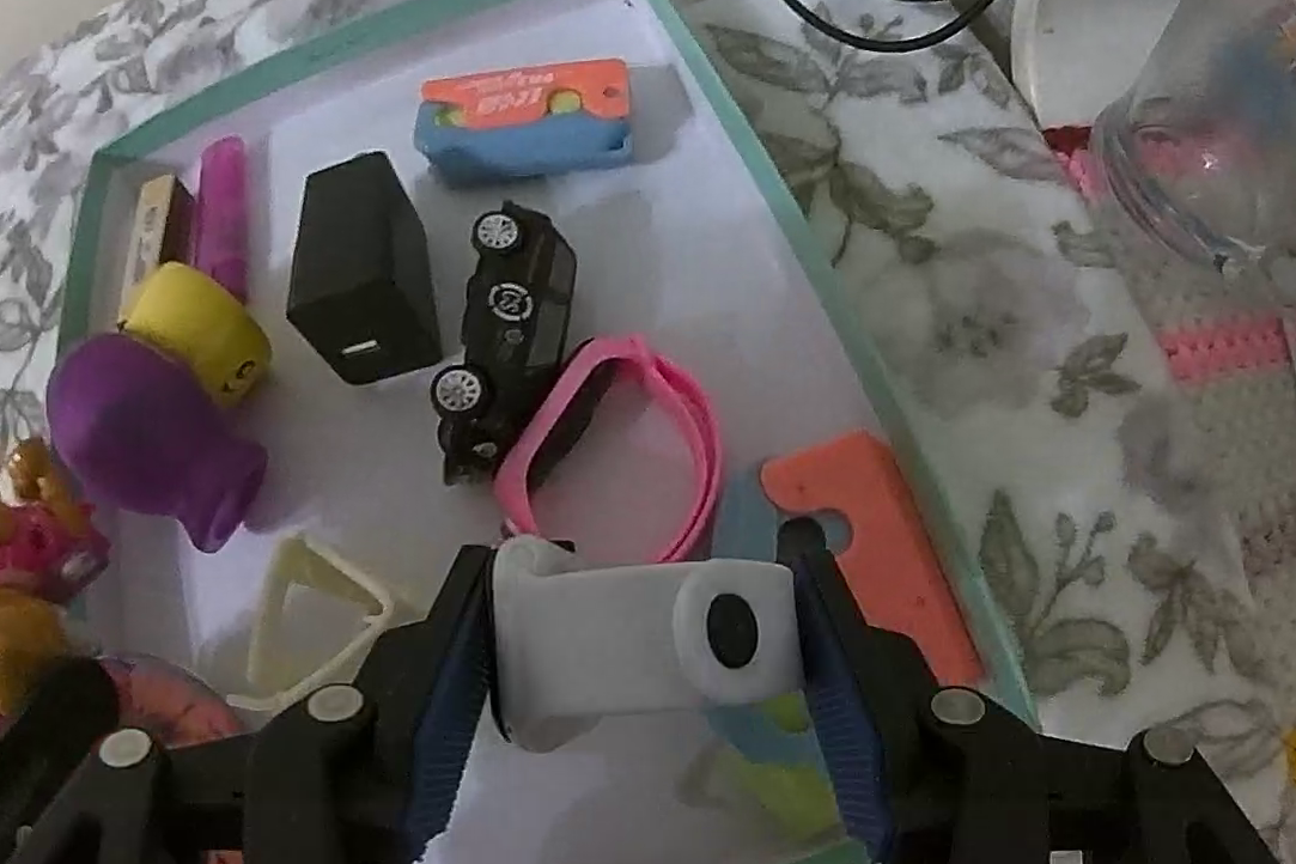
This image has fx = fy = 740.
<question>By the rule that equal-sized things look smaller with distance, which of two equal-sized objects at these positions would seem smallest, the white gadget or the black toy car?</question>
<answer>the black toy car</answer>
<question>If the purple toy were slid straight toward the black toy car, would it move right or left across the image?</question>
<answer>right</answer>
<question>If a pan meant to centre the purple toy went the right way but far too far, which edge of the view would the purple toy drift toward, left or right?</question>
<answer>right</answer>
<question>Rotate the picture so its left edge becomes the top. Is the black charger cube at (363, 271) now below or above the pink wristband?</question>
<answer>above</answer>
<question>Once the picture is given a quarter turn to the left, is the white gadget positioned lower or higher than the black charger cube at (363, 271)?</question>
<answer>higher</answer>
